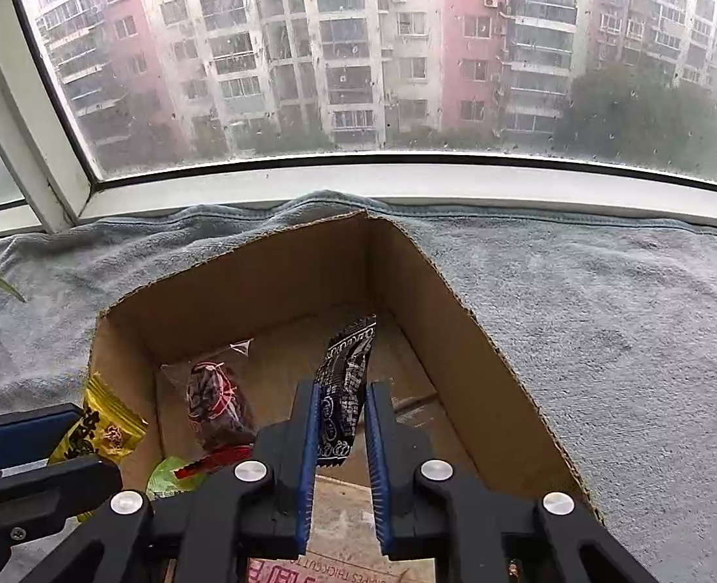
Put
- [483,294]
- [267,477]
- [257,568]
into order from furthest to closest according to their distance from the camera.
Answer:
[483,294], [257,568], [267,477]

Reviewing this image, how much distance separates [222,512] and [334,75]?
0.29 m

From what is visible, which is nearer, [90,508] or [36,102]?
[90,508]

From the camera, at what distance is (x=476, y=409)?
17.1 cm

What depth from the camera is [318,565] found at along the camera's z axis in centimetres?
12.1

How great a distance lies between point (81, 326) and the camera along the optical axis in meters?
0.25

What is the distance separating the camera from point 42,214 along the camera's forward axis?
295 mm

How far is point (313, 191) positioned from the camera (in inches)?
12.09

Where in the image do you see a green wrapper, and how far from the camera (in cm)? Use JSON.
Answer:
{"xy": [168, 477], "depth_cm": 16.4}

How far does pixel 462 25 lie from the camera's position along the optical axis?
22.9cm

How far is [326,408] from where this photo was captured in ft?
0.40

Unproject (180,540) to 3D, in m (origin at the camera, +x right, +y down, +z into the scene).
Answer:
(-0.034, 0.048, 0.061)

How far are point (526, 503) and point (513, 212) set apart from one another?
0.856ft

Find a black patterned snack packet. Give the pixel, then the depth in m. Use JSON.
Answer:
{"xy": [345, 389], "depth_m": 0.122}

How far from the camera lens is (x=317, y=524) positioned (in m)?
0.13

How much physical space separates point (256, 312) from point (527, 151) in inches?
9.85

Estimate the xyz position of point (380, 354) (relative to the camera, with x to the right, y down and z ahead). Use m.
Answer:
(0.012, 0.035, 0.222)

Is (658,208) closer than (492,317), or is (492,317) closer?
(492,317)

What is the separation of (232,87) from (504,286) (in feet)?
0.82
